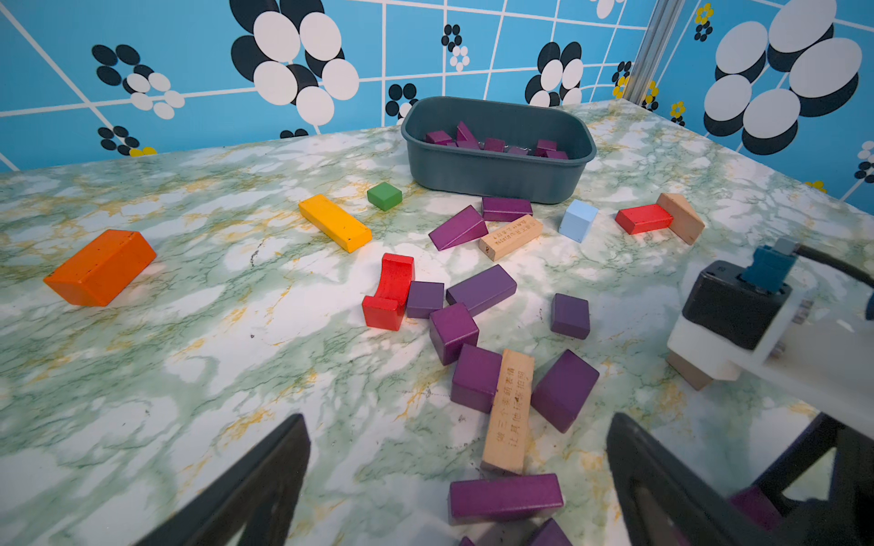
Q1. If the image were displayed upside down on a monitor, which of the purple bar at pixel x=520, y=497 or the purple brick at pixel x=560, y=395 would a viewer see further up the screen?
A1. The purple bar.

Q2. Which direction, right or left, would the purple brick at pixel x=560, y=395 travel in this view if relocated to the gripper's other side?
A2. Left.

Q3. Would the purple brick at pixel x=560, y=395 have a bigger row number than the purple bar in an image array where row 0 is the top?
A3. No.

